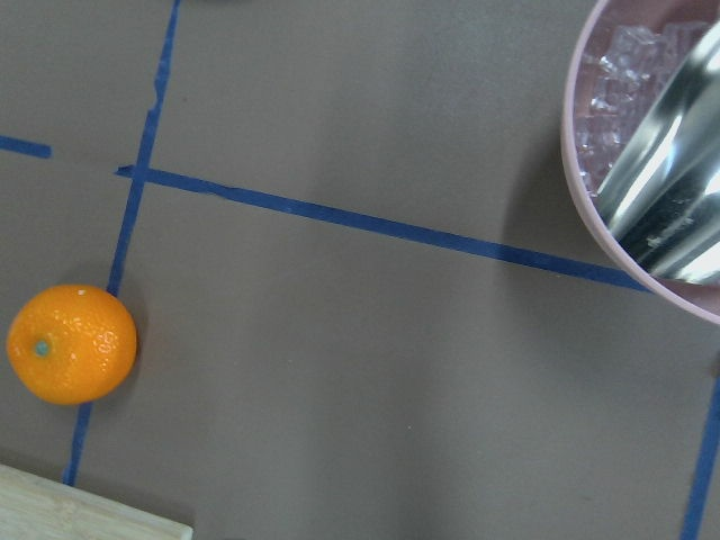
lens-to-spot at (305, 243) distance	35.5 centimetres
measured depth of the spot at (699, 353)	32.0 centimetres
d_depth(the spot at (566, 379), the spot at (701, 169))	8.0 centimetres
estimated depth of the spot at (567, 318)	33.1 centimetres
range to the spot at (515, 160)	33.7 centimetres
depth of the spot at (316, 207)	35.4 centimetres
